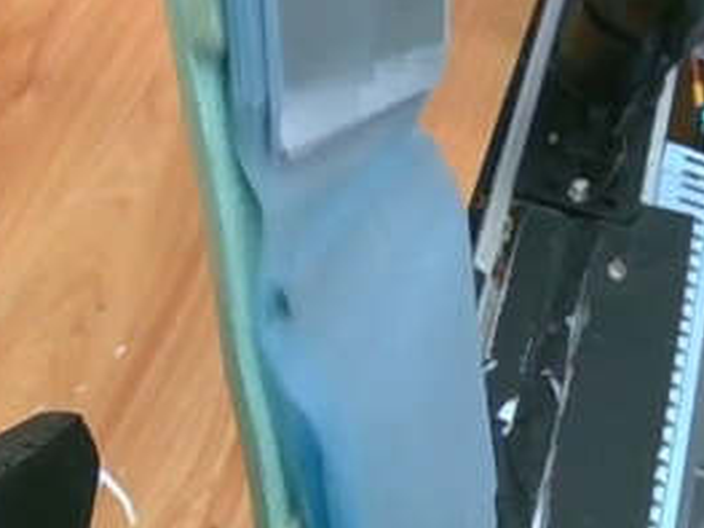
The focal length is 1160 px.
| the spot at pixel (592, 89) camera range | 65.8 cm |
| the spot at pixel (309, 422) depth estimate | 10.7 cm |
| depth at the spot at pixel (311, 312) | 11.4 cm |
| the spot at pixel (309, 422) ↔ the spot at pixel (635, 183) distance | 57.4 cm |
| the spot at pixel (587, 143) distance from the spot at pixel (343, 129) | 55.2 cm |
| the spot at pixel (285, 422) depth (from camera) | 10.6 cm |
